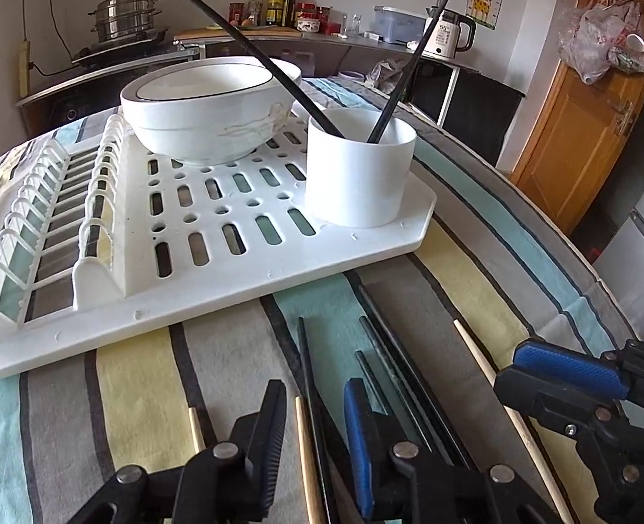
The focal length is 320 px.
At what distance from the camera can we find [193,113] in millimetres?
186

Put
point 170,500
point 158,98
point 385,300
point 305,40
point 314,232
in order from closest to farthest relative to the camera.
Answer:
point 170,500, point 385,300, point 314,232, point 158,98, point 305,40

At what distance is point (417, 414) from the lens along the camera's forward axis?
0.439ft

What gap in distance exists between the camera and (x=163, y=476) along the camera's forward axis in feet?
0.198

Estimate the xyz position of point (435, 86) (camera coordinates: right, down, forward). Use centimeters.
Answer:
(55.6, -88.7, 135.4)

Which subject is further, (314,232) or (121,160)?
(121,160)

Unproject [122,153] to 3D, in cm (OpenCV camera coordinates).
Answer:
(-18.9, -11.2, 25.5)

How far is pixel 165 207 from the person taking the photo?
21.1 cm

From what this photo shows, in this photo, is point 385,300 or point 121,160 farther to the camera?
point 121,160

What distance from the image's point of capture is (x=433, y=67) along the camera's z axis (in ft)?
4.376

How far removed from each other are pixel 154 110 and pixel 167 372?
16.9 cm

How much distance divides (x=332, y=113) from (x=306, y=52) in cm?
134.3

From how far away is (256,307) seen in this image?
0.547 ft

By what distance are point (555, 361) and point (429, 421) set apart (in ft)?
0.219

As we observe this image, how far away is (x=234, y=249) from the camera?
0.616 feet

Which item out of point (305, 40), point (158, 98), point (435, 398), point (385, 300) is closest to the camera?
point (435, 398)

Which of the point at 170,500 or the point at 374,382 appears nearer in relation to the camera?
the point at 170,500

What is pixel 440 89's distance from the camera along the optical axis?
1.330 meters

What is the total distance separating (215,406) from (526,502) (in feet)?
0.412

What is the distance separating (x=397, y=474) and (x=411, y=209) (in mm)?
187

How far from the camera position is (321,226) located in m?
0.206

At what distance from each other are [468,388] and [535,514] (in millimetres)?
113

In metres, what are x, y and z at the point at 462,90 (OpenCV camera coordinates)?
(0.755, -0.954, 1.452)
